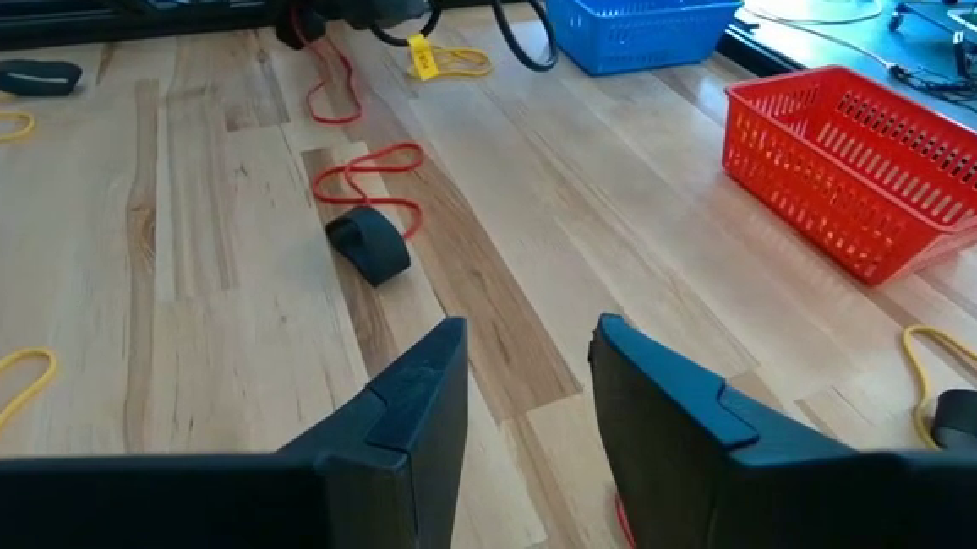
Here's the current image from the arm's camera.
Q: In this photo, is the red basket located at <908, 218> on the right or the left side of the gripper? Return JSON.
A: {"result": "right"}
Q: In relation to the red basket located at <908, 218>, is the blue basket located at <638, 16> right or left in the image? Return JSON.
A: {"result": "left"}
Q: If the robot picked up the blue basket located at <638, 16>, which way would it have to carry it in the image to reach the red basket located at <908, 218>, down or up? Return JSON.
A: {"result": "down"}
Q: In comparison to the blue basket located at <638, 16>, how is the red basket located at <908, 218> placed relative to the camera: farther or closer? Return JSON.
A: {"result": "closer"}
